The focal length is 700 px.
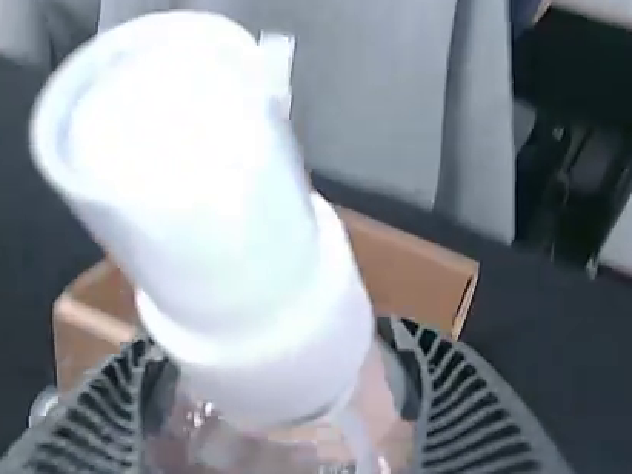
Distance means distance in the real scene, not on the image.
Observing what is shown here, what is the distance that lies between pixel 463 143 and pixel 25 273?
38.2 cm

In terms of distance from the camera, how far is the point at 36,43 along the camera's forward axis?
26.69 inches

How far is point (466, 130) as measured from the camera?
60.0cm

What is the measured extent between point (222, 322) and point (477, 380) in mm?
44

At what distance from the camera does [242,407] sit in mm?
94

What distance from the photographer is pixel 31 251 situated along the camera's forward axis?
387mm

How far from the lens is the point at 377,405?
4.15 inches

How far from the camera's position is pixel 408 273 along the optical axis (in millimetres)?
383

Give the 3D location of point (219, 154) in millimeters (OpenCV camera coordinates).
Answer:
(-9, -8, 64)

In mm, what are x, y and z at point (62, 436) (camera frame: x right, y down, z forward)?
(-34, 27, 94)

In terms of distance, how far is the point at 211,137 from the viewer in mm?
65

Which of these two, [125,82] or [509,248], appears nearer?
[125,82]

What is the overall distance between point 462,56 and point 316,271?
52.4 cm

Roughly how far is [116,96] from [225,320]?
0.093ft

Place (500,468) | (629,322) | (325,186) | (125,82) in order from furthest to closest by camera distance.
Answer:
(325,186) → (629,322) → (500,468) → (125,82)

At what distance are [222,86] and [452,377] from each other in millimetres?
61

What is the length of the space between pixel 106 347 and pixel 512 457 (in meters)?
0.225

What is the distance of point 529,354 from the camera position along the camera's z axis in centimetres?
38.3

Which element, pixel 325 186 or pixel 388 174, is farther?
pixel 388 174

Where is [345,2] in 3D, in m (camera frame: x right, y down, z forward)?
(0.024, -0.195, 0.574)

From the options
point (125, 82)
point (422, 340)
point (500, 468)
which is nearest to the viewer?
point (125, 82)

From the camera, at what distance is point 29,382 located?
0.316 meters

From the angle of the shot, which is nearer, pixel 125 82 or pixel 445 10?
pixel 125 82
